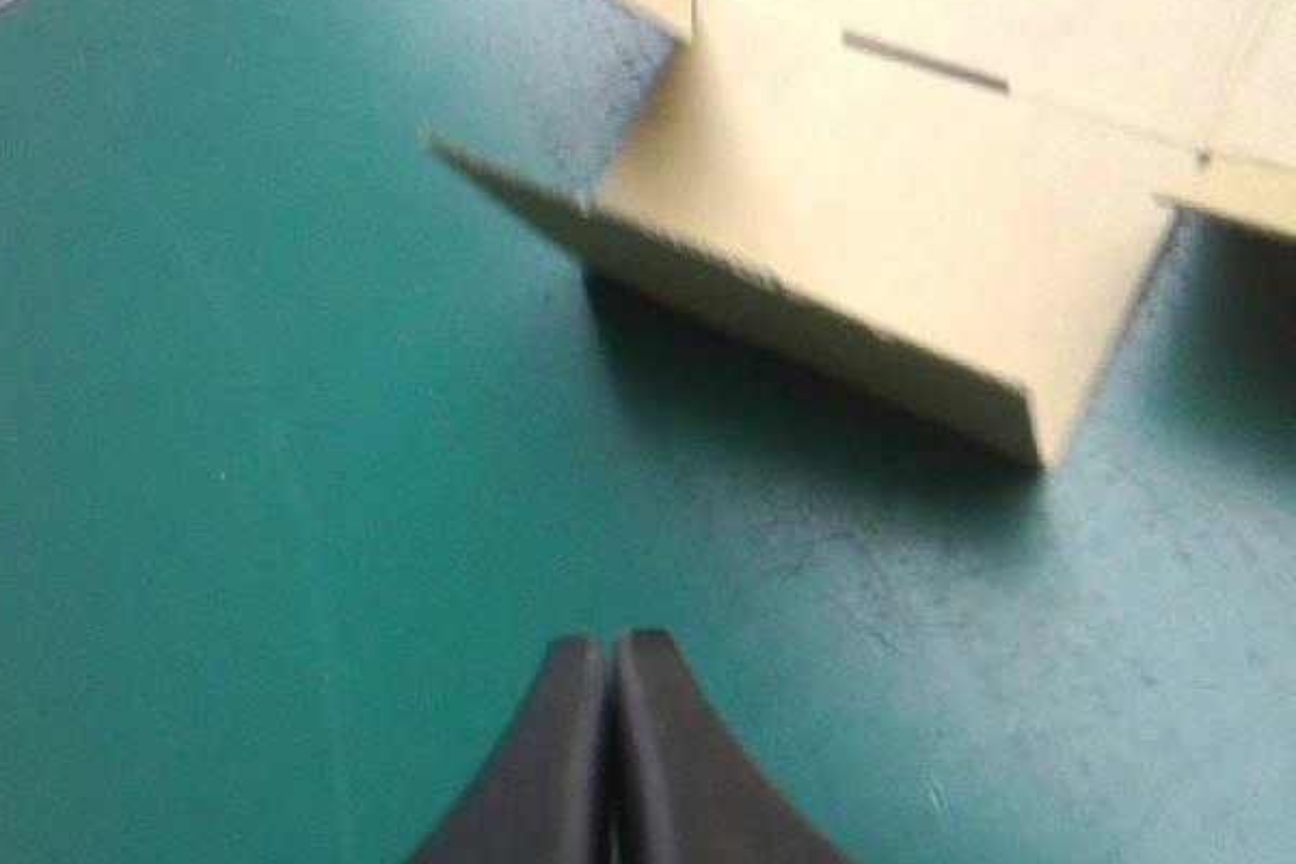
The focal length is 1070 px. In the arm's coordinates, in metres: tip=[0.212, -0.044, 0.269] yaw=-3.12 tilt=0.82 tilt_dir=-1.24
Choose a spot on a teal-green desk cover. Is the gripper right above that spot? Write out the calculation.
Teal-green desk cover: pixel (286, 441)
Spot straight below the gripper: (836, 815)
Error right in the image ≈ -0.202 m
Error up in the image ≈ 0.149 m
Image right, in the arm's axes = (cos(yaw), sin(yaw)) = (cos(-3.12), sin(-3.12)) = (-1.000, -0.022)
Image up, in the arm's axes = (-sin(yaw), cos(yaw)) = (0.022, -1.000)
Move = error right · image right + error up · image up = -0.202 · (-1.000, -0.022) + 0.149 · (0.022, -1.000) = (0.205, -0.145) m
New position = tip + move = (0.212, -0.044) + (0.205, -0.145) = (0.417, -0.189) m
Length of the move = √(0.205² + (-0.145)²) = 0.251 m
Lined up (within 0.02 m)? 0.251 ≥ 0.02, so no
